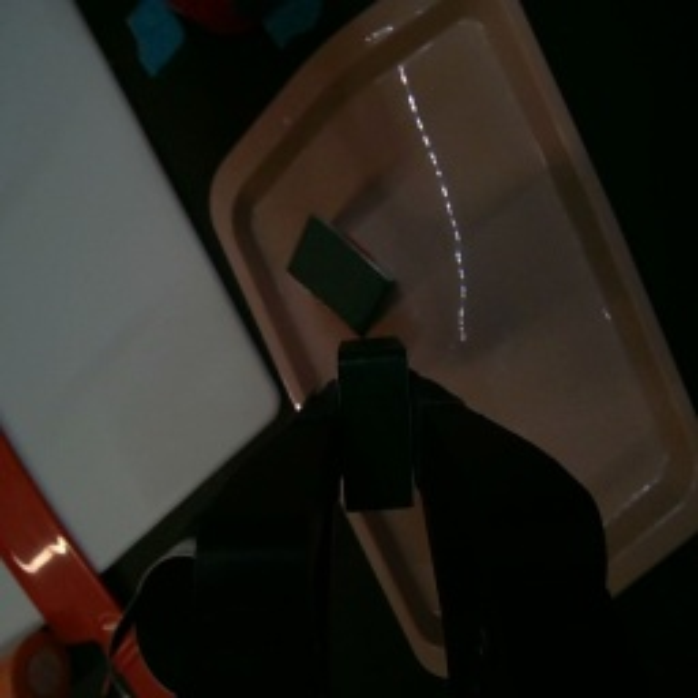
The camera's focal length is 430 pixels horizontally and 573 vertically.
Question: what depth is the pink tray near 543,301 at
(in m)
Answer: The pink tray near 543,301 sits about 0.189 metres away.

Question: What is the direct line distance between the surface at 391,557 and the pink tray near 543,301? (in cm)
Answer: Just about 11.4 centimetres.

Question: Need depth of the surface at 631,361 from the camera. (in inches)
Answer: 7.3 inches or so.

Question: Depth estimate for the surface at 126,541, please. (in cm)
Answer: 22.1 centimetres.

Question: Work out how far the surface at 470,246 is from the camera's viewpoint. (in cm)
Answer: It's 19.1 centimetres away.

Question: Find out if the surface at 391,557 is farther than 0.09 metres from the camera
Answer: Yes.

